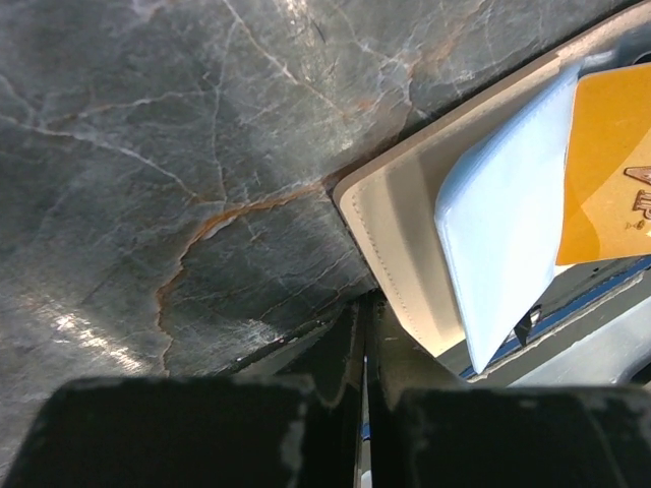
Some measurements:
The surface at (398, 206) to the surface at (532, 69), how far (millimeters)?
Straight line: 42 mm.
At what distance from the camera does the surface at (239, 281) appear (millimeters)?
Roughly 104 mm.
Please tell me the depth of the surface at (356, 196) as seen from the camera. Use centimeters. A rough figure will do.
Approximately 10 cm.
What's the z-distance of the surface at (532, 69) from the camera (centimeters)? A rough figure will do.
About 9 cm.
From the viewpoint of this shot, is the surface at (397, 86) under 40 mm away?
no
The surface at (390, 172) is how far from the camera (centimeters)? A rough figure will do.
I'd say 9 cm.
